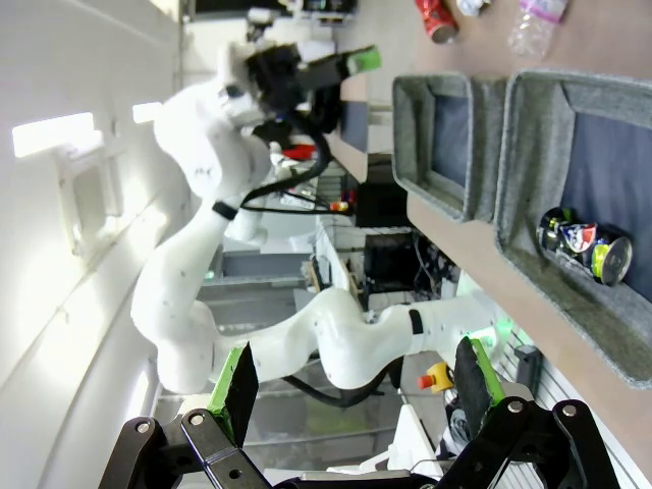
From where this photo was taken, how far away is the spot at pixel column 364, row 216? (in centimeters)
Measured from the camera, the spot at pixel column 364, row 216 is 184.9 cm away.
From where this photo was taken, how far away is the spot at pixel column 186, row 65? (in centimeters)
Measured from the camera, the spot at pixel column 186, row 65 is 505.4 cm away.
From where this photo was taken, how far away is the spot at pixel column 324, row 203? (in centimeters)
Measured from the camera, the spot at pixel column 324, row 203 is 210.7 cm away.
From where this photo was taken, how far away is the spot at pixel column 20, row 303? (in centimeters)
Measured from the camera, the spot at pixel column 20, row 303 is 155.6 cm away.
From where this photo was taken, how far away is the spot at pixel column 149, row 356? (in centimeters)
Measured from the camera, the spot at pixel column 149, row 356 is 345.4 cm away.
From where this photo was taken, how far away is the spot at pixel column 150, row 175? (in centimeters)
Measured from the camera, the spot at pixel column 150, row 175 is 386.0 cm away.
